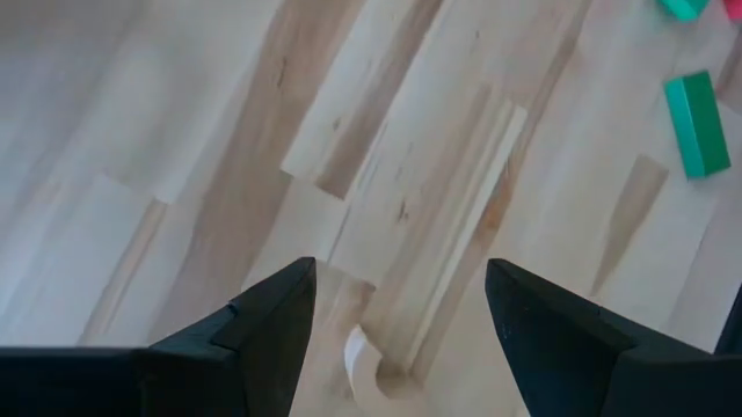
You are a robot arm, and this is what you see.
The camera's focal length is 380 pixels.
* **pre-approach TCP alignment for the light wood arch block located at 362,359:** 1 inch to the left and 4 inches down
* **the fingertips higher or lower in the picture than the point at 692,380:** higher
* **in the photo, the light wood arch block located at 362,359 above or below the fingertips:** below
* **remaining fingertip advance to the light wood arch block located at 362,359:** 3 inches
